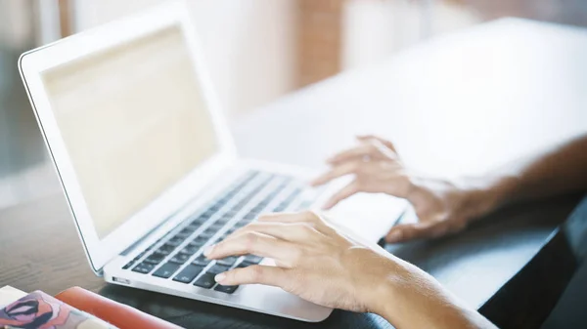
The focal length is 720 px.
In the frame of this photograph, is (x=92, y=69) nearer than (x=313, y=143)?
Yes

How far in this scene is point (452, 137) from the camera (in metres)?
1.31

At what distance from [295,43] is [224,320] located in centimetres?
295

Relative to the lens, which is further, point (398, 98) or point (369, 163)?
point (398, 98)

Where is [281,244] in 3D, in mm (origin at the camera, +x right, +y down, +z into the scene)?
(-13, 87, 775)

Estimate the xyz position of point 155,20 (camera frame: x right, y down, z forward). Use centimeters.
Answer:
(-19, -19, 97)

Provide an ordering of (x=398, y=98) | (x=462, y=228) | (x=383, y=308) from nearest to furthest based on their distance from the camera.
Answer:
(x=383, y=308) < (x=462, y=228) < (x=398, y=98)

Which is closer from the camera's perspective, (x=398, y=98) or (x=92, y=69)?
(x=92, y=69)

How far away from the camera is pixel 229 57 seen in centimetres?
321

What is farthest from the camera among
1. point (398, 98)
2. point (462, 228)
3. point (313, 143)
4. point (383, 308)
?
point (398, 98)

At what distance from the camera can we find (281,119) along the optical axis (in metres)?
1.39

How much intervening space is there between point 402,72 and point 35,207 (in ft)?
3.17

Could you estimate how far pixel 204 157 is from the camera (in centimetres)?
105

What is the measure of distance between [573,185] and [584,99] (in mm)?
533

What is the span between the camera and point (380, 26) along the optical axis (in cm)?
337

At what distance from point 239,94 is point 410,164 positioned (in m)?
2.23

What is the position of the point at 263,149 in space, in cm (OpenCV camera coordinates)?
(-5, -3, 124)

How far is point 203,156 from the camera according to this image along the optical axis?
1044 millimetres

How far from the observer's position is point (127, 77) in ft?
2.98

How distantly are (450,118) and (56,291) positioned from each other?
88 cm

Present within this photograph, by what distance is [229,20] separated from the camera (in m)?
3.15

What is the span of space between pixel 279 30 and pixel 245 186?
8.27ft

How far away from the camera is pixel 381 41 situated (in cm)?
338
